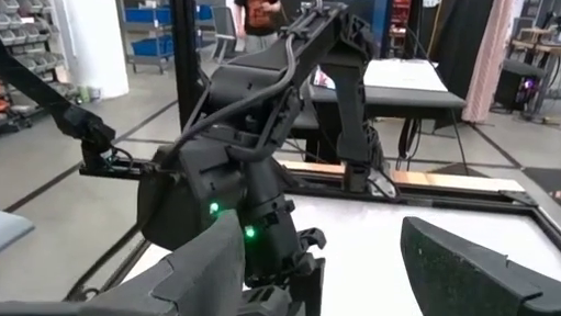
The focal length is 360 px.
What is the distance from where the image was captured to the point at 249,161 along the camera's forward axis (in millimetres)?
279

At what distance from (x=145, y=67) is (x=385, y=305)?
19.531ft

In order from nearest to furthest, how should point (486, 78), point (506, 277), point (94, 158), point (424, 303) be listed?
point (506, 277) < point (424, 303) < point (94, 158) < point (486, 78)

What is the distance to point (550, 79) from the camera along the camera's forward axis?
4214 mm

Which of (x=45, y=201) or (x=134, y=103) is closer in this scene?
(x=45, y=201)

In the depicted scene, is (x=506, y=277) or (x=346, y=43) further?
(x=346, y=43)

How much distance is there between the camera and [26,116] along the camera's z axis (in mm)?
3335

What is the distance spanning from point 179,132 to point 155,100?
1.244 meters

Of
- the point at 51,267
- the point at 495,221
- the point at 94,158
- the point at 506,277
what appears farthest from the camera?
the point at 51,267

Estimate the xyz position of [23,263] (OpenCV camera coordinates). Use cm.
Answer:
(-123.5, 51.1, 172.2)

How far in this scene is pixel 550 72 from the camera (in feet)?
13.815

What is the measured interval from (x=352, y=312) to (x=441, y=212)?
355mm

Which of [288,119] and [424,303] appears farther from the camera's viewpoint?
[288,119]

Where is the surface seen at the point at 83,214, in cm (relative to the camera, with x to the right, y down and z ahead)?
(-116.2, 33.6, 212.4)

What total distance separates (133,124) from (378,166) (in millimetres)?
3239

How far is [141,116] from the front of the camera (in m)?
3.795

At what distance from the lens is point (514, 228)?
676mm

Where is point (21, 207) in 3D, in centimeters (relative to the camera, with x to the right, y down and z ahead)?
(-155.9, 30.2, 216.7)

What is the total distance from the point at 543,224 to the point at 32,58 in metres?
4.247

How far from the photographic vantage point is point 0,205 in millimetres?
2185

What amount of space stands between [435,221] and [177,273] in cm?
72.1

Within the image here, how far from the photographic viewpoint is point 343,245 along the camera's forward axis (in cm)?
62.6

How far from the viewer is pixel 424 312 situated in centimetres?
8.8
